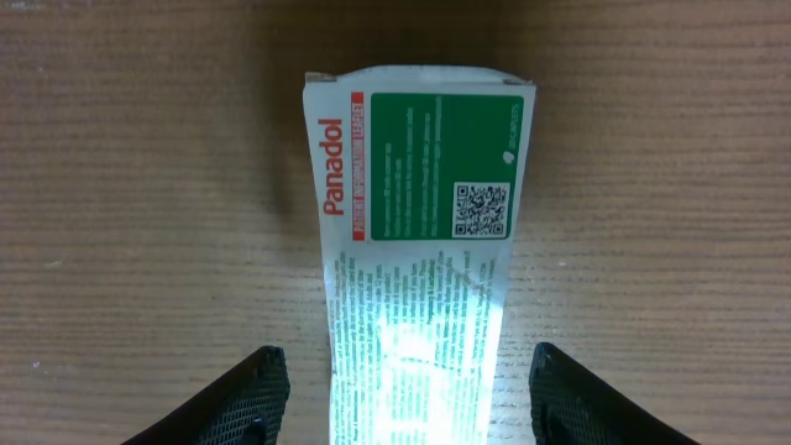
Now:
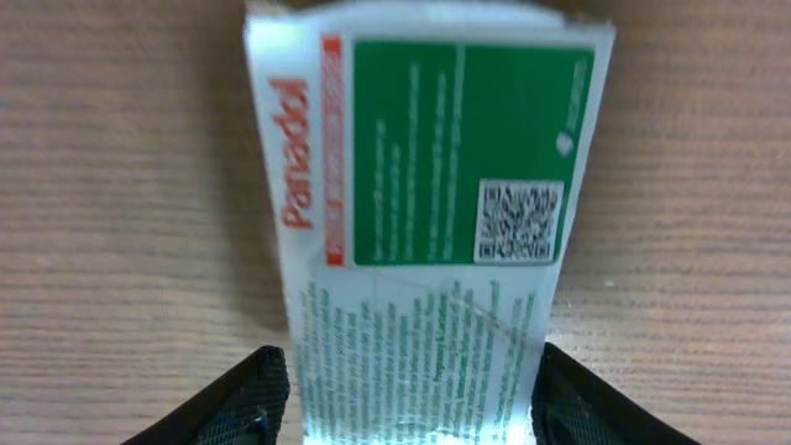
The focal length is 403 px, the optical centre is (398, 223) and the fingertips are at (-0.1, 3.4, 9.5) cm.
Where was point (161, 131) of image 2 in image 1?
[227, 153]
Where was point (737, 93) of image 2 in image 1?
[642, 121]
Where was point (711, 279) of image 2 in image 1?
[639, 260]
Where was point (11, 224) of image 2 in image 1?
[109, 224]
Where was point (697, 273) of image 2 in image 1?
[628, 255]
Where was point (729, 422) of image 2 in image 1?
[666, 377]
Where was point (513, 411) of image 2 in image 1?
[485, 350]
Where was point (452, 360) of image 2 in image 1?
[439, 308]
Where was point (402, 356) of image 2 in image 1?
[404, 305]
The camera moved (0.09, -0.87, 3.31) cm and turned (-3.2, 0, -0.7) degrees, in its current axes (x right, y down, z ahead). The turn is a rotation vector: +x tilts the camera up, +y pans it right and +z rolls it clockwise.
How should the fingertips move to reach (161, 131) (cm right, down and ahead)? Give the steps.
Match in image 1: (227, 153)
Lens distortion: small
Without the rotation = (227, 153) rotated by (3.2, 0, 0.7) degrees = (226, 127)
Disparity in x = 226 − 161 = 65 px
Pixels from centre = 226 − 398 = -172 px
Depth = (focal length × move right − pixels from centre × move ahead) ÷ disparity = (403 × 0.09 − (-172) × 3.31) ÷ 65 = (36.27 − (-569.32)) ÷ 65 = 605.59 ÷ 65 = 9.3 cm
Right of the camera = (x − centre x) × depth ÷ focal length = (161 − 398) × 9.3 ÷ 403 = -5.5 cm
Down from the camera = (y − centre y) × depth ÷ focal length = (131 − 223) × 9.3 ÷ 403 = -2.1 cm
From the fingertips = (right, down, depth) − fingertips = (-5.5, -2.1, 9.3) − (-0.1, 3.4, 9.5) = (-5.4, -5.5, -0.2) cm
Would closing now pinch that exact spot? no
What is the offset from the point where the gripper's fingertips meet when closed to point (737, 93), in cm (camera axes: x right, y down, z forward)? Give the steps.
Match in image 1: (642, 121)
Lens distortion: small
Without the rotation = (642, 121) rotated by (3.2, 0, 0.7) degrees = (647, 100)
Disparity in x = 647 − 737 = -90 px
Pixels from centre = 647 − 398 = 249 px
Depth = (focal length × move right − pixels from centre × move ahead) ÷ disparity = (403 × 0.09 − 249 × 3.31) ÷ (-90) = (36.27 − 824.19) ÷ (-90) = -787.92 ÷ (-90) = 8.8 cm
Right of the camera ≈ 7.5 cm
Down from the camera ≈ -2.9 cm
From the fingertips = (right, down, depth) − fingertips = (7.5, -2.9, 8.8) − (-0.1, 3.4, 9.5) = (7.6, -6.3, -0.7) cm
Would closing now pinch that exact spot? no
